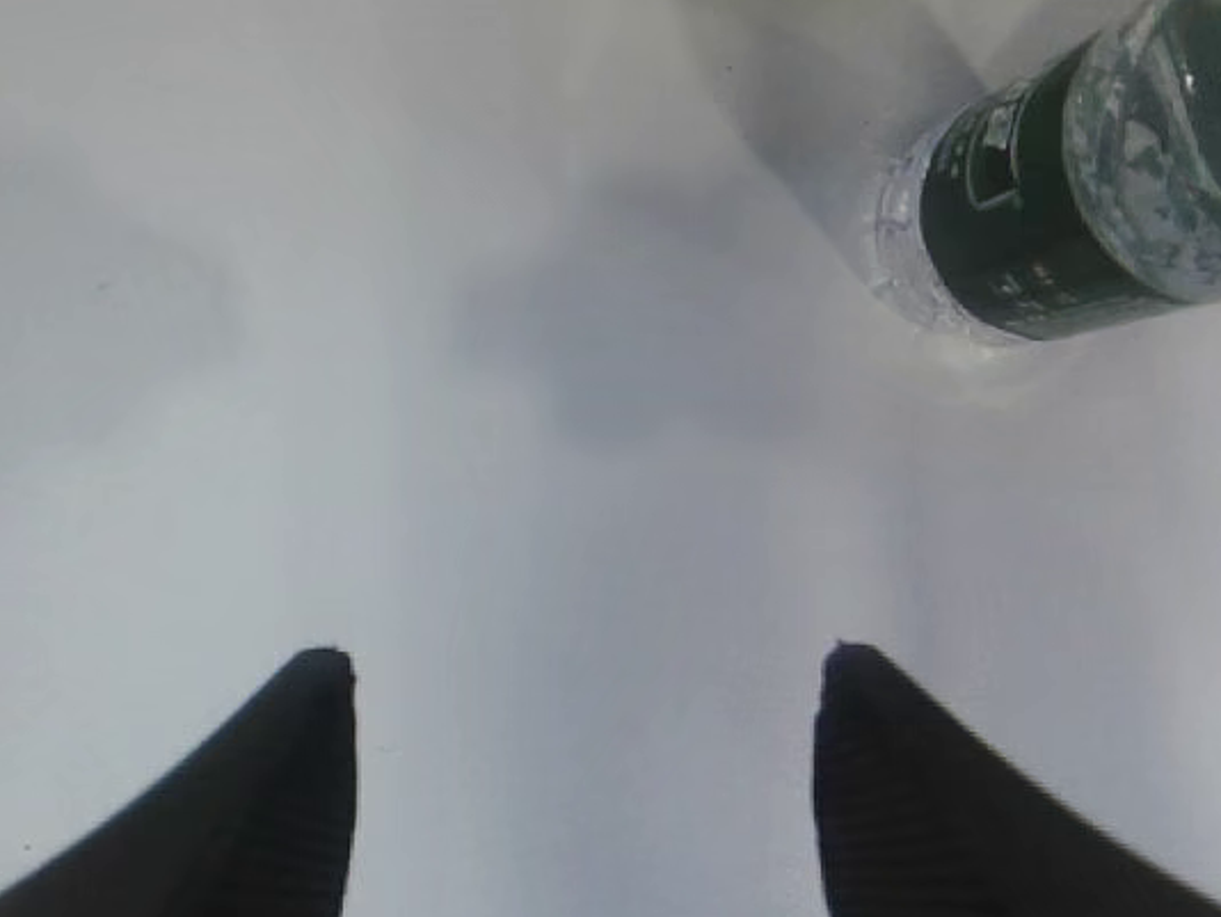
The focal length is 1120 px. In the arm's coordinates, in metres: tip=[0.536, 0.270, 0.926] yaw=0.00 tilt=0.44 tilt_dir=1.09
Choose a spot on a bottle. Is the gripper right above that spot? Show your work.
Bottle: at (1119, 188)
Where the gripper would land: (451, 586)
Gap right in the image ≈ 0.102 m
Gap up in the image ≈ 0.075 m
Image right, in the arm's axes = (cos(yaw), sin(yaw)) = (cos(0.00), sin(0.00)) = (1.000, 0.000)
Image up, in the arm's axes = (-sin(yaw), cos(yaw)) = (0.000, 1.000)
Move = gap right × image right + gap up × image up = 0.102 × (1.000, 0.000) + 0.075 × (0.000, 1.000) = (0.102, 0.075) m
New position = tip + move = (0.536, 0.270) + (0.102, 0.075) = (0.638, 0.345) m
Distance to move = √(0.102² + 0.075²) = 0.127 m
Lined up (within 0.02 m)? 0.127 ≥ 0.02, so no
